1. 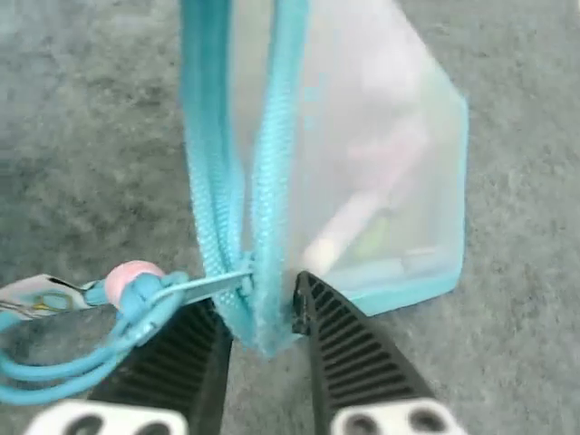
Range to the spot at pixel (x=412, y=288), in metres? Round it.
0.23 m
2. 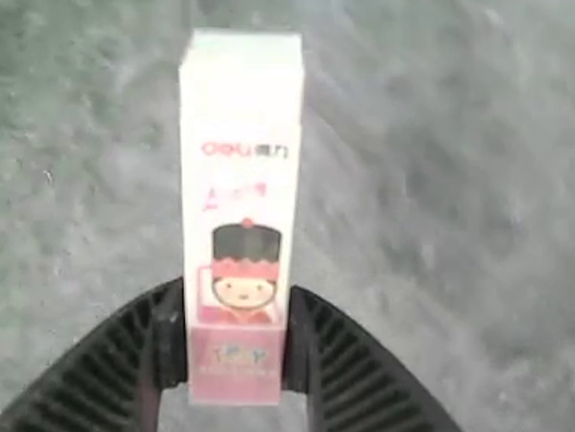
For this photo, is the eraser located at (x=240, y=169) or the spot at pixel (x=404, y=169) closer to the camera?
the eraser located at (x=240, y=169)
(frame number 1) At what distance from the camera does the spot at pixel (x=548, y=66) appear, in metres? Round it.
0.31 m
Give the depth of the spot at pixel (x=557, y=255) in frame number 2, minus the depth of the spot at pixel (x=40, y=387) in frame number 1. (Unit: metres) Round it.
0.08 m
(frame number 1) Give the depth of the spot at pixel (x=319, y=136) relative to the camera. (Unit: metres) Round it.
0.21 m
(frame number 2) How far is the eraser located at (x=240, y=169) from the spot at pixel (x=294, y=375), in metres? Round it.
0.04 m
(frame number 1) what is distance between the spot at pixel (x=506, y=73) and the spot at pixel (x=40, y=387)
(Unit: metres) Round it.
0.33 m
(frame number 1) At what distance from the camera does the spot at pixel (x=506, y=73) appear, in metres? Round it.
0.29 m
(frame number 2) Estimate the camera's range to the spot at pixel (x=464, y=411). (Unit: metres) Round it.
0.25 m
